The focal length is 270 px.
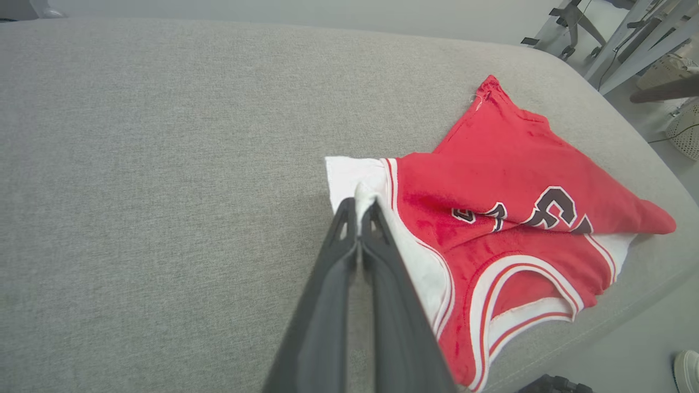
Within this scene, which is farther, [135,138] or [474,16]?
[474,16]

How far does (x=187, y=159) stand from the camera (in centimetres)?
22.4

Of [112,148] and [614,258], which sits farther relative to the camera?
[614,258]

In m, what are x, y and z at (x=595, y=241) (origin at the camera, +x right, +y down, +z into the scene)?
(0.271, 0.059, 0.281)

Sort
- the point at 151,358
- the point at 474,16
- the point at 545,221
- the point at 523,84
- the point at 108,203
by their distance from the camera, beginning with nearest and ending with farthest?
the point at 151,358
the point at 108,203
the point at 545,221
the point at 523,84
the point at 474,16

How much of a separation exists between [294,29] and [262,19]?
264 millimetres

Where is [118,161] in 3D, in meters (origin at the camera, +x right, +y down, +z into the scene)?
(-0.187, -0.021, 0.211)

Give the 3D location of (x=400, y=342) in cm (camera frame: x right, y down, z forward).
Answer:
(1.1, 3.4, 5.7)

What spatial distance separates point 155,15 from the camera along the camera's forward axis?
20.23 inches

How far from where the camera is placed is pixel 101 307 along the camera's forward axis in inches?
6.48

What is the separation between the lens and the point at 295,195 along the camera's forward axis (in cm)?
23.1

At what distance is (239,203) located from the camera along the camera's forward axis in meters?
0.217

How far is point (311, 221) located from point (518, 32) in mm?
894

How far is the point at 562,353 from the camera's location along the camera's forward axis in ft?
0.766

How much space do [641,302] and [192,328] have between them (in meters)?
0.455

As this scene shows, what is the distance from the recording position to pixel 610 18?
5.231ft

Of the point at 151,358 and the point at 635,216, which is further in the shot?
the point at 635,216

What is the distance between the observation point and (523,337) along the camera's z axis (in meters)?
0.228

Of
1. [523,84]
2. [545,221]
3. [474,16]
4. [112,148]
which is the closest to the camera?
[112,148]

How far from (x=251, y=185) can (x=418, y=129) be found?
0.195 meters

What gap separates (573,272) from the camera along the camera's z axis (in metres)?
0.256

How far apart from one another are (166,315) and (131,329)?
0.021 meters

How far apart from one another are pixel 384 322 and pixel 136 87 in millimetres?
316
